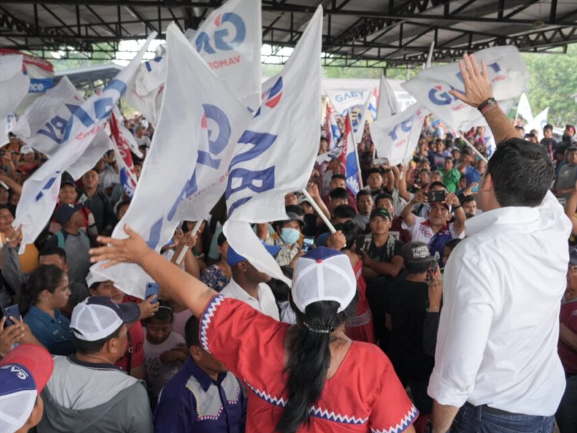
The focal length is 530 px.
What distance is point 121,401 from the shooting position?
2.36 metres

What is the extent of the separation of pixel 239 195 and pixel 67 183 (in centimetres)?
431

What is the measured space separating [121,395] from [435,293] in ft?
5.55

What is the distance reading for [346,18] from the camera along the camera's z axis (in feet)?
55.8

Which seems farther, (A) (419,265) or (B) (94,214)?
(B) (94,214)

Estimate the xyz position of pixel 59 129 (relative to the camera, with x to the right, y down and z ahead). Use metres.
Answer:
(-2.25, -0.85, 5.32)

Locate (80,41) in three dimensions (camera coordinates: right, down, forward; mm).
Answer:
(-8738, -7333, 22841)

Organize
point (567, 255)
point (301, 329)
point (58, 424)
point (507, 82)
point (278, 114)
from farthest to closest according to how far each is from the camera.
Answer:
point (507, 82) > point (278, 114) > point (58, 424) > point (567, 255) > point (301, 329)

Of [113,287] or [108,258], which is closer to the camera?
[108,258]

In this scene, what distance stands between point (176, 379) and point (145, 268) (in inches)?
27.2

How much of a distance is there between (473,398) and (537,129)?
17.6 meters

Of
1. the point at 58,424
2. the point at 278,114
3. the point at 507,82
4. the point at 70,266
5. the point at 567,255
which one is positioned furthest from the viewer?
the point at 507,82

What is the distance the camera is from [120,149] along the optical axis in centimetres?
532

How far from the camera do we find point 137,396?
95.0 inches

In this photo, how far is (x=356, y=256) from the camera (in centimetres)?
422

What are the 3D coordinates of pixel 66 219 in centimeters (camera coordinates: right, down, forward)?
(-206, 3, 501)

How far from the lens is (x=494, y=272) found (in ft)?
5.66

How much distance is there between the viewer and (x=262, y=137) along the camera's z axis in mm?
2754

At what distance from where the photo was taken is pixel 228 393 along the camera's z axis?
7.75ft

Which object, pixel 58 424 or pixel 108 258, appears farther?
pixel 58 424

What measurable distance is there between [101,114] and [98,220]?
3386 millimetres

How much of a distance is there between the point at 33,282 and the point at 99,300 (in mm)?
925

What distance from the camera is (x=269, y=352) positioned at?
162 centimetres
